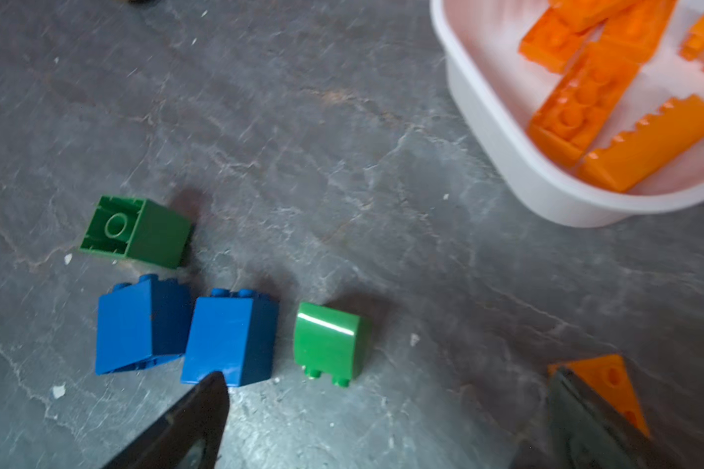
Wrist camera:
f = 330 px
Scanning the photo from its left edge to its right, does the centre come before or after the hollow-side-up green lego located at x=134, y=231?
after
When the hollow-side-up green lego located at x=134, y=231 is dragged toward the photo's centre, which side of it leads, right or left?
right
